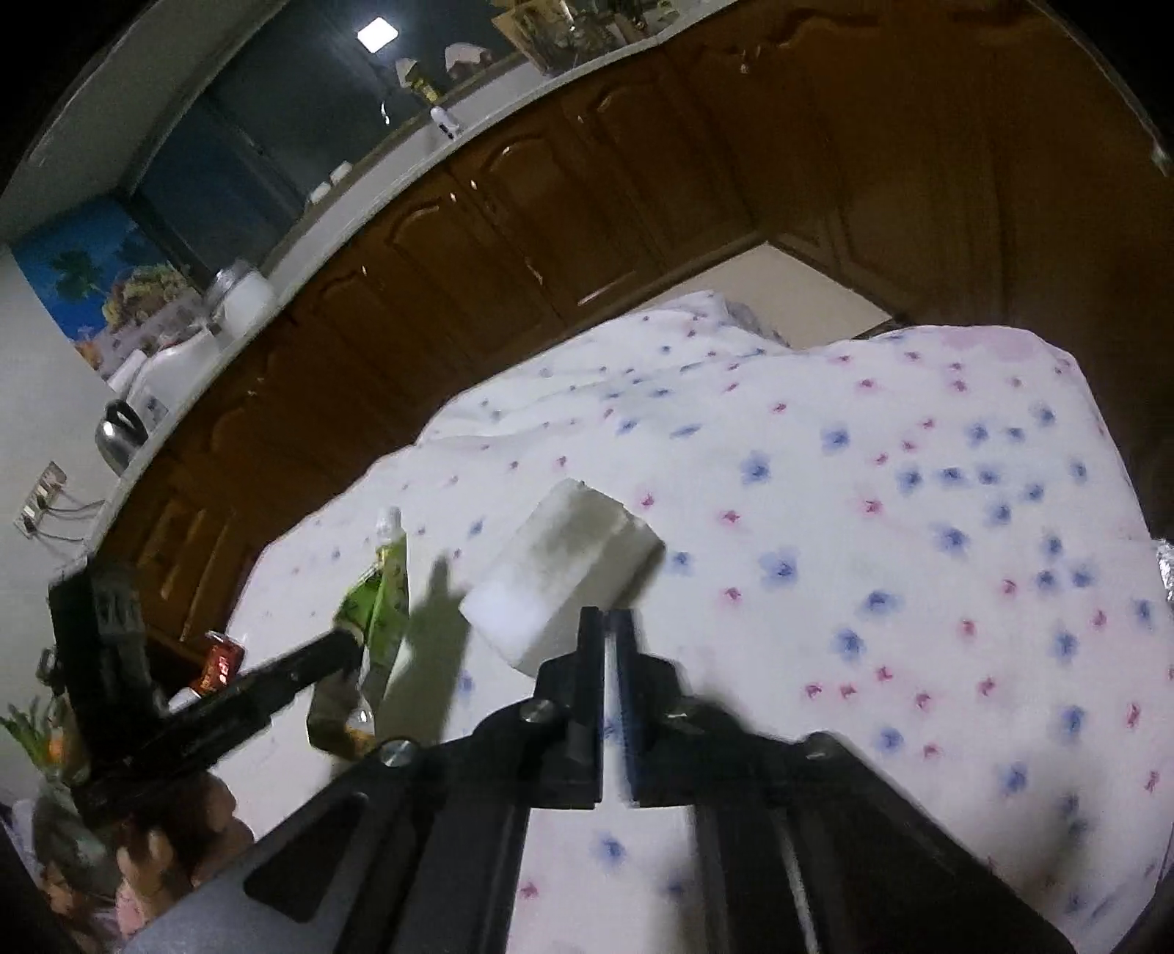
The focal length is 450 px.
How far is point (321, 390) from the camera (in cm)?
122.0
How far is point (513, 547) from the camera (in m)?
0.19
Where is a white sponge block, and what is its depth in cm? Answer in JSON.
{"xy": [580, 548], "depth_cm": 17.7}
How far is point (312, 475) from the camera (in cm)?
107.1
